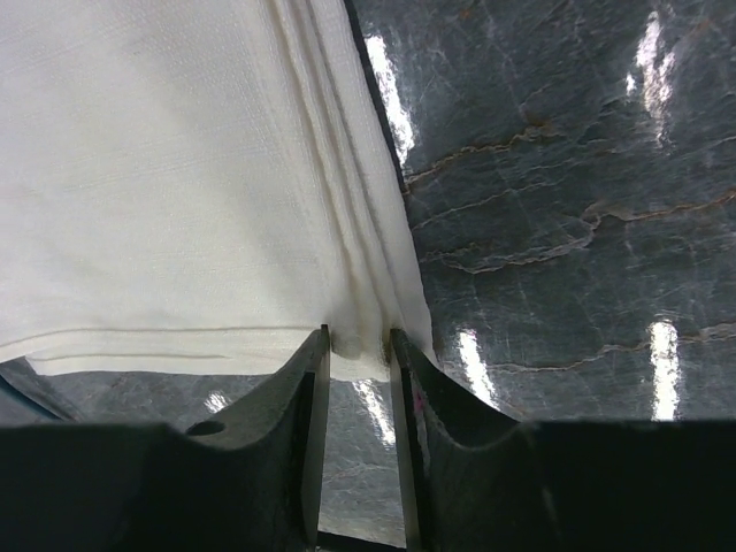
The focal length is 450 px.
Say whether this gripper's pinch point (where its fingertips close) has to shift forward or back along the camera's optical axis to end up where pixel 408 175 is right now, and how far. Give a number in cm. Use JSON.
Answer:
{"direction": "back", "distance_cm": 3.1}

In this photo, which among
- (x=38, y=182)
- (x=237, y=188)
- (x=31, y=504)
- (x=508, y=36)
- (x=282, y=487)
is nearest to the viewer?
(x=31, y=504)

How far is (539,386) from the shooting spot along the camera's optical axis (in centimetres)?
14.4

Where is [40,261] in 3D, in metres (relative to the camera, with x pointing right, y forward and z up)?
(-0.144, 0.197, 0.007)

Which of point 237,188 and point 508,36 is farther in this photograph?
point 237,188

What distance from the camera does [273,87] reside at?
11.6cm

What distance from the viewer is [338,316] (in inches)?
5.94

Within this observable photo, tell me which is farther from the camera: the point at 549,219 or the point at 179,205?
the point at 179,205

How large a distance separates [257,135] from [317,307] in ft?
0.193

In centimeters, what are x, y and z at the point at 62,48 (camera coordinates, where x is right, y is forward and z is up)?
(-8.9, 13.0, 6.7)

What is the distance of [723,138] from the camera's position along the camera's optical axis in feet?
0.295

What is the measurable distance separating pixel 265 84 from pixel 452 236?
64 mm

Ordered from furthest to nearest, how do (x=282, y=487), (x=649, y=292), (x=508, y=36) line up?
(x=649, y=292) > (x=508, y=36) > (x=282, y=487)

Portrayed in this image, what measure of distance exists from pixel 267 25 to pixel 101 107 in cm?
6.7

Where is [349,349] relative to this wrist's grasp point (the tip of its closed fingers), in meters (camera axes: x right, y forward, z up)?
(-0.004, 0.007, -0.004)

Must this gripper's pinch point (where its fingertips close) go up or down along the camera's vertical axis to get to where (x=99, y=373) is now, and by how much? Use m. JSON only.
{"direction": "down", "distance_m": 0.033}

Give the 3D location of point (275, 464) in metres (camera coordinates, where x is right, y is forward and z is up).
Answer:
(-0.013, 0.064, -0.027)

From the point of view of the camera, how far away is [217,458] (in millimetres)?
44

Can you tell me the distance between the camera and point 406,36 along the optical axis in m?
0.099

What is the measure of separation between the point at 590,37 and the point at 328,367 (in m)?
0.109

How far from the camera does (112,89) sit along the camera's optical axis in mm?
133

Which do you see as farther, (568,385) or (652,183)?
(568,385)

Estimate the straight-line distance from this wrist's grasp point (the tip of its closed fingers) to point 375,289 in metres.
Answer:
0.020

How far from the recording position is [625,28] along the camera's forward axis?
0.085 metres

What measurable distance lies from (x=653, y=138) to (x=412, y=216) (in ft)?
0.191

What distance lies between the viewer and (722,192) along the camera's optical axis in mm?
95

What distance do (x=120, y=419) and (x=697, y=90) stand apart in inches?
12.38
